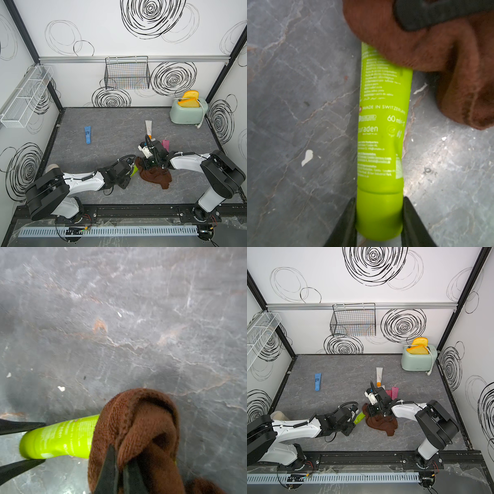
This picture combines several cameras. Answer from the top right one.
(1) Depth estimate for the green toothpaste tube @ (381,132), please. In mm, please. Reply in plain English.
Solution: The estimated depth of the green toothpaste tube @ (381,132) from the camera is 80 millimeters.
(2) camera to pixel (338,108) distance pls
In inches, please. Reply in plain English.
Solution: From where the picture was taken, pixel (338,108) is about 4.2 inches away.
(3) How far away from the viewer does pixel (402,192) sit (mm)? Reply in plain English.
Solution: Pixel (402,192) has a depth from the camera of 83 millimeters.
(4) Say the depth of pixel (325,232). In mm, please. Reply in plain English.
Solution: In this image, the depth of pixel (325,232) is roughly 98 millimeters.
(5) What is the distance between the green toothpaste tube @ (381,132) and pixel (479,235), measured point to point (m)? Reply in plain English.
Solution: Going straight from the green toothpaste tube @ (381,132) to pixel (479,235) covers 0.113 meters.
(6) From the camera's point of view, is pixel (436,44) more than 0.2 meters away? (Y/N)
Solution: N
